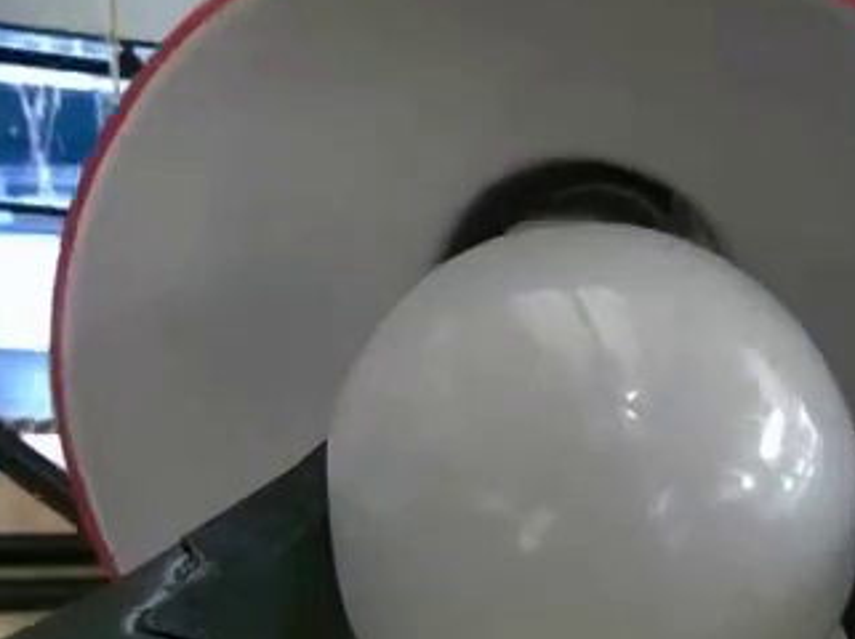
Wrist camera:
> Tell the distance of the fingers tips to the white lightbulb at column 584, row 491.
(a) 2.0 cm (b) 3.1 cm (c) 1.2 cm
b
